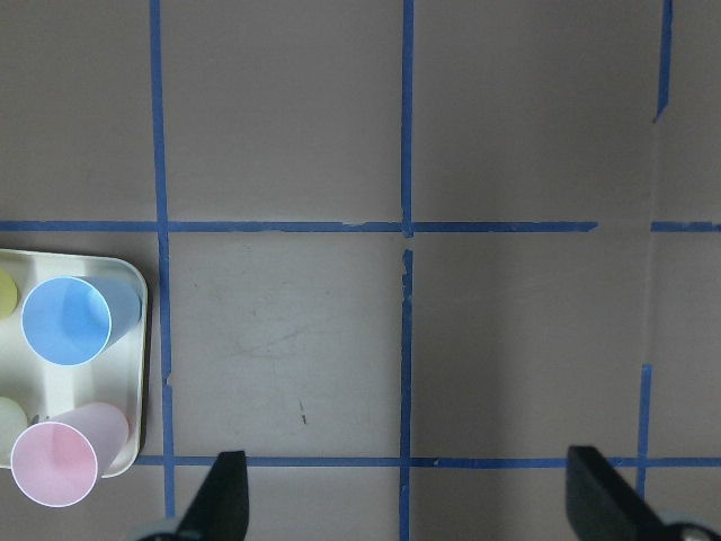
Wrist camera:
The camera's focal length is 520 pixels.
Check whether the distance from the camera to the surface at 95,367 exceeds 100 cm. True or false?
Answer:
False.
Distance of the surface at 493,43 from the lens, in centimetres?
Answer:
Approximately 49.4 cm.
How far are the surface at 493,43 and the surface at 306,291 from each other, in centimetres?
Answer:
Approximately 29.7 cm.
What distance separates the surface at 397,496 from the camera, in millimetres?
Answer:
Approximately 537 mm.
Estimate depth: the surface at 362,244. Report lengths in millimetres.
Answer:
Approximately 513 mm.
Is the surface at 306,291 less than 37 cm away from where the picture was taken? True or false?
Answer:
False.
